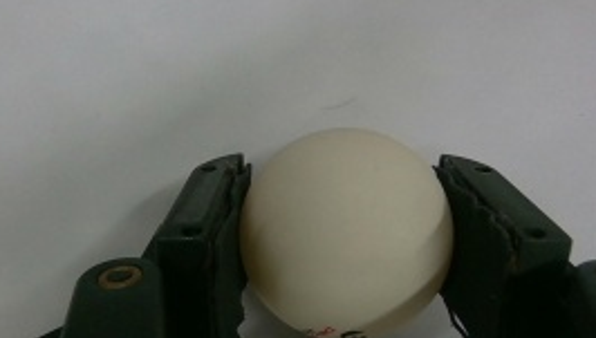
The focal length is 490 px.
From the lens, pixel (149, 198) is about 11.6 cm away.
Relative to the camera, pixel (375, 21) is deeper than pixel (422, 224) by 6.3 cm.
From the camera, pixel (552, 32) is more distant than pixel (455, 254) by 5.5 cm.
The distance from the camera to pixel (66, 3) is 13.4 cm.
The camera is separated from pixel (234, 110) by 12.4 cm.
